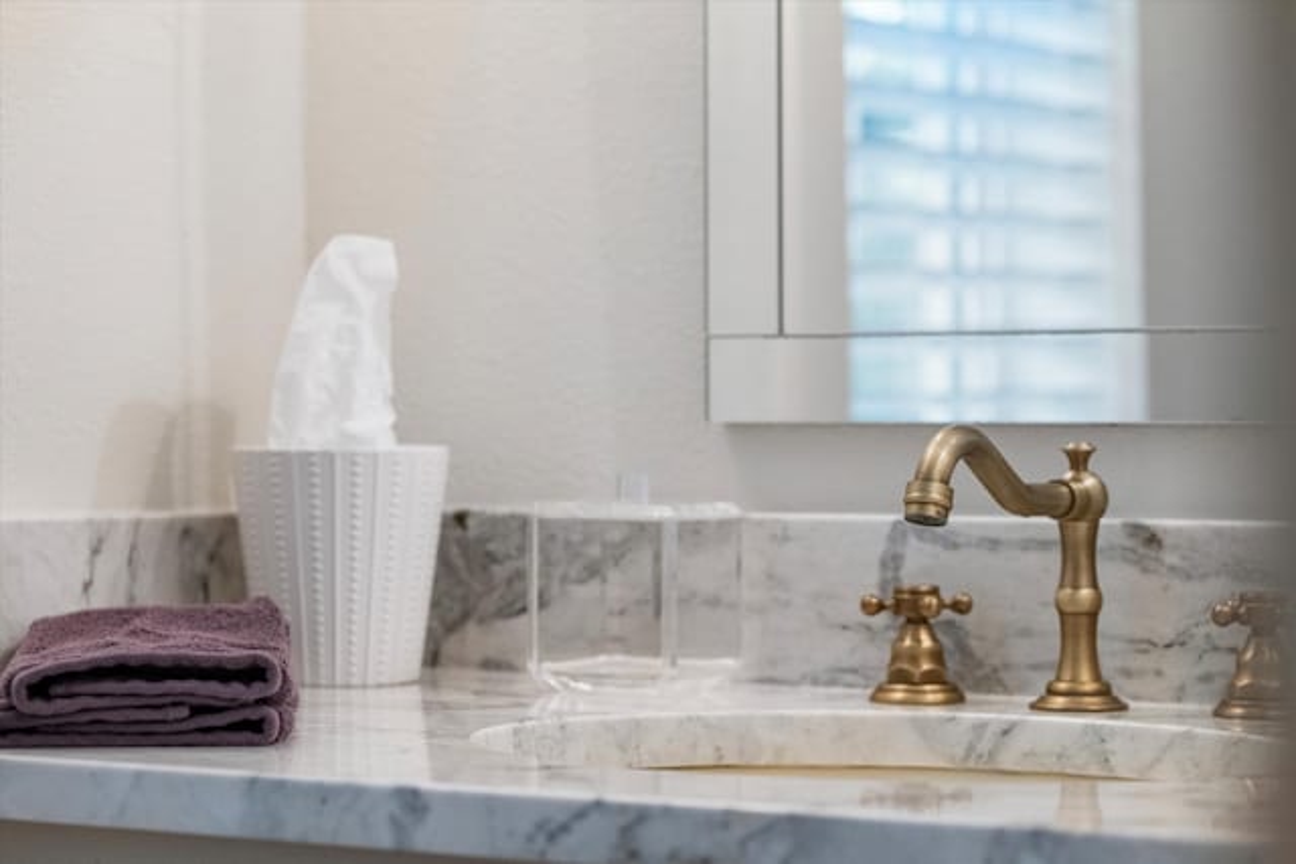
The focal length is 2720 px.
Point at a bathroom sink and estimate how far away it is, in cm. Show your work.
Location: (898, 741)
Endpoints: (478, 735), (1280, 747)
Size in pixels = sqrt((1280 - 478)**2 + (747 - 735)**2) = 802 px
Actual size ~ 44.8 cm
Distance = focal length * actual size / size in pixels = 2720 * 44.8 / 802 = 151.9 cm
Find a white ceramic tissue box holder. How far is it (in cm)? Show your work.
Location: (345, 553)
Endpoints: (320, 452), (375, 684)
Size in pixels = sqrt((375 - 320)**2 + (684 - 452)**2) = 238 px
Actual size ~ 14.4 cm
Distance = focal length * actual size / size in pixels = 2720 * 14.4 / 238 = 164.6 cm
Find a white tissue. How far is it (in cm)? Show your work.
Location: (339, 353)
Endpoints: (320, 448), (361, 237)
Size in pixels = sqrt((361 - 320)**2 + (448 - 237)**2) = 215 px
Actual size ~ 13.1 cm
Distance = focal length * actual size / size in pixels = 2720 * 13.1 / 215 = 165.7 cm
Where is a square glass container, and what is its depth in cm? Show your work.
Location: (632, 593)
Endpoints: (529, 601), (738, 585)
Size in pixels = sqrt((738 - 529)**2 + (601 - 585)**2) = 210 px
Actual size ~ 12.7 cm
Distance = focal length * actual size / size in pixels = 2720 * 12.7 / 210 = 164.5 cm
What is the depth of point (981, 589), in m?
1.59
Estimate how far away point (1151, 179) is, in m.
1.56
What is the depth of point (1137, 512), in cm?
158.0
